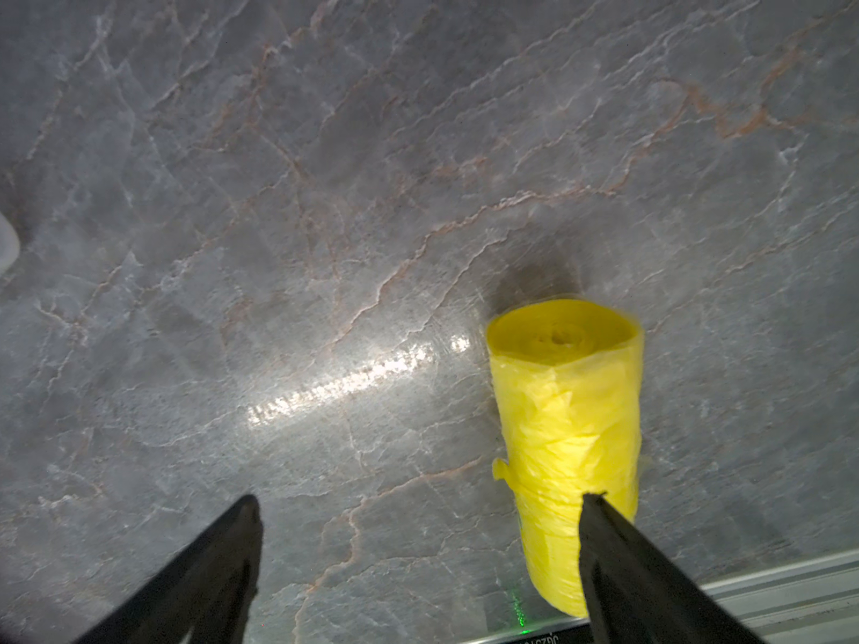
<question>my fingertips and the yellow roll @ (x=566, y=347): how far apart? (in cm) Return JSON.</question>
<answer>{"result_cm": 6.5}</answer>
